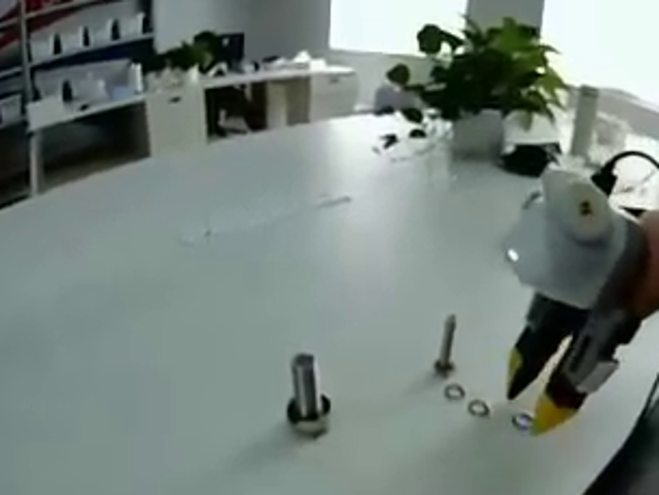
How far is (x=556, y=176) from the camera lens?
0.782ft

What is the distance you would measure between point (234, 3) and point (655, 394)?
563.0 cm

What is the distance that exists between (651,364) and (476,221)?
0.377 m

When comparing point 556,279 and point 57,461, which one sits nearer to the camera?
point 556,279

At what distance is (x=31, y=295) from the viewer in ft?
1.844

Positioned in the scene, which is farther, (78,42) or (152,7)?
(152,7)

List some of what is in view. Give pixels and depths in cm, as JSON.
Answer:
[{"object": "potted plant", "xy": [472, 76], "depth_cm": 97.3}]

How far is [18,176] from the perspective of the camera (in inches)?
160.81

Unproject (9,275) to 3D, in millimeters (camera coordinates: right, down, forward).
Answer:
(-528, 16, 622)

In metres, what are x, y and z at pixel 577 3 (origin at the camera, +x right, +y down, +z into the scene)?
(1.396, -1.559, 2.184)

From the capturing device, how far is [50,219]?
2.710ft

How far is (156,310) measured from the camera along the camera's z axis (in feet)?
1.669

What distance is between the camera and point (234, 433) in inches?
13.56

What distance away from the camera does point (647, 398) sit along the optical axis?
34.8 cm

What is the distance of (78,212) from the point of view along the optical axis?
2.741 feet

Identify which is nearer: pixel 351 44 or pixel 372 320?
pixel 372 320

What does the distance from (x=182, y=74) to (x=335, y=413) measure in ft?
10.930

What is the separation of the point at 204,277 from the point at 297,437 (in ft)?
0.957
